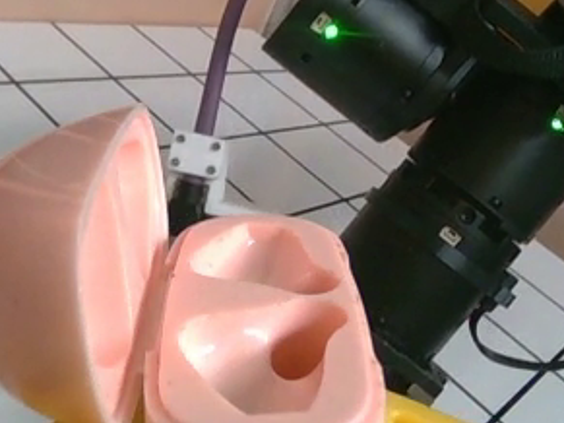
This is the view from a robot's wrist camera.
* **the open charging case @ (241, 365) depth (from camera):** 0.074 metres
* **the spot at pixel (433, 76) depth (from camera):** 0.266 metres
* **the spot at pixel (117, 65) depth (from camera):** 0.675 metres
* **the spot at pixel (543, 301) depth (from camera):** 0.656 metres
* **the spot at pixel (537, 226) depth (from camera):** 0.287 metres
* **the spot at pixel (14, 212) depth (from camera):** 0.063 metres
